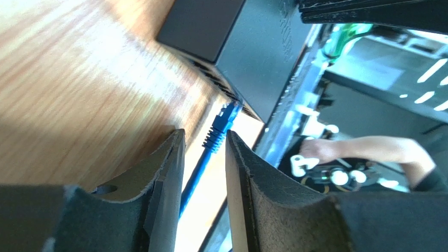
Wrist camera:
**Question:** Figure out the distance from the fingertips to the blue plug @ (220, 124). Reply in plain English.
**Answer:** 1.7 cm away.

